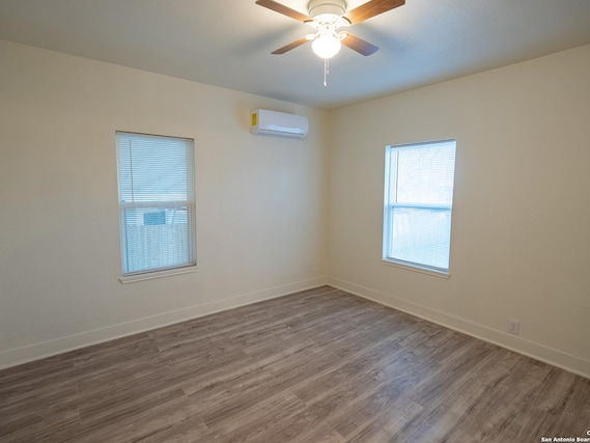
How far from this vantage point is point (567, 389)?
229cm

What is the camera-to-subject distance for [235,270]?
3.85 m

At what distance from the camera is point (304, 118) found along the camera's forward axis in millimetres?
4073

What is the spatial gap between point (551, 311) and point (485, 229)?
2.78 feet

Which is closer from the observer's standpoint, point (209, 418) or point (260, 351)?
point (209, 418)

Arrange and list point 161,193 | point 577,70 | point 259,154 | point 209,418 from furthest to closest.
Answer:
point 259,154, point 161,193, point 577,70, point 209,418

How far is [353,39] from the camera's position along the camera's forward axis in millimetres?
1936

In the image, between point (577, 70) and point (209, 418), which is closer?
point (209, 418)

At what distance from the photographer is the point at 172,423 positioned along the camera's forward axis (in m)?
1.97

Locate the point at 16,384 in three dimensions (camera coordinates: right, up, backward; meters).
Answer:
(-2.07, -1.21, -2.36)

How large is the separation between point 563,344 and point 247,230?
324 centimetres

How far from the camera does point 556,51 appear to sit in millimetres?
2485

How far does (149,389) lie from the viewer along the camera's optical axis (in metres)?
2.31

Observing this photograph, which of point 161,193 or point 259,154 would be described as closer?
point 161,193

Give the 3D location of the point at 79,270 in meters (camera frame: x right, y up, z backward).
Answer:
(-1.93, -0.44, -2.85)

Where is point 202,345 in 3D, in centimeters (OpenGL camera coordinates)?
(-86, -115, -294)

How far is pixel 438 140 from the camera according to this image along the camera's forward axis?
3334 millimetres

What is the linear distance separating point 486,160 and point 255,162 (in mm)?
2482

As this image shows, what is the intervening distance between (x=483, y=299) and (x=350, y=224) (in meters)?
1.85

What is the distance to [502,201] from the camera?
9.47 feet

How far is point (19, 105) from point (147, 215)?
1.31 metres

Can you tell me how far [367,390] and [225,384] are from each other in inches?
41.4

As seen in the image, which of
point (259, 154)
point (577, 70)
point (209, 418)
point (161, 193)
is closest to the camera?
point (209, 418)
